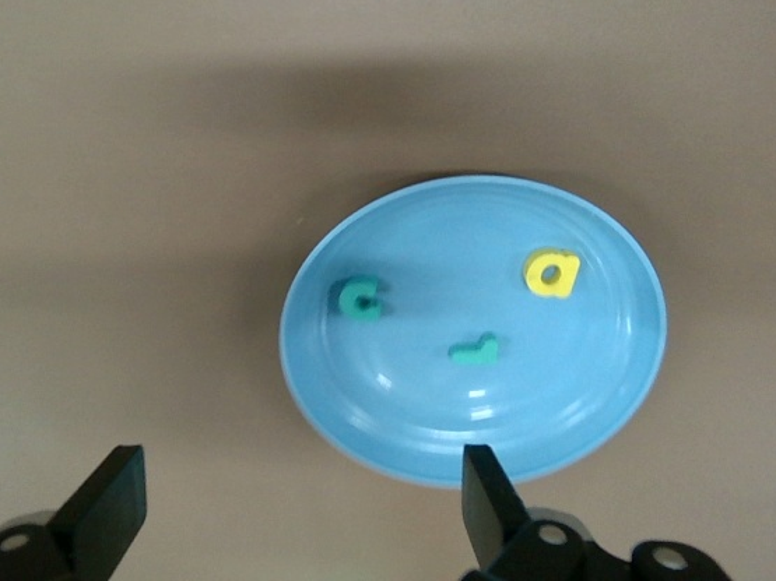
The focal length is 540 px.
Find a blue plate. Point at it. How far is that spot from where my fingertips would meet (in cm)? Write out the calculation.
Where the fingertips would meet: pixel (305, 456), depth ≈ 16.4 cm
Blue plate: pixel (421, 347), depth ≈ 30.9 cm
Ahead = object depth − fingertip depth = 30.9 − 16.4 = 14.5 cm
Right of the fingertips ≈ 5.7 cm
Down from the fingertips ≈ -0.8 cm
Total distance = √(ahead² + right² + down²) = √(14.5² + 5.7² + (-0.8)²) = 15.6 cm
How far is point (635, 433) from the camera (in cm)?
33.2
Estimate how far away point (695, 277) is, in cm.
28.3
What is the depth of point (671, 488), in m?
0.350
